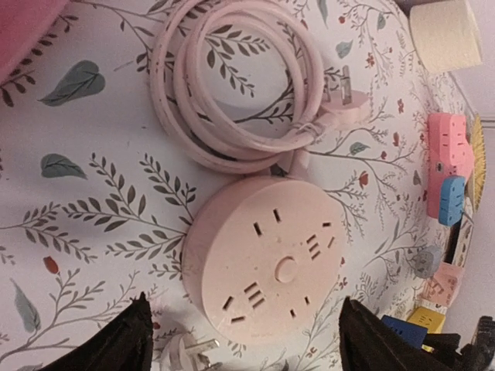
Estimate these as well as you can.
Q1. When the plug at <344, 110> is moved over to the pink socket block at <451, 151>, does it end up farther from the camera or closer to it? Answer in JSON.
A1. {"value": "farther"}

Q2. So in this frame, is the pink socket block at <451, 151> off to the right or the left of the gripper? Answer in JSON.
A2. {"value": "right"}

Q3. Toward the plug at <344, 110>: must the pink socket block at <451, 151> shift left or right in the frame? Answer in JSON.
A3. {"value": "left"}

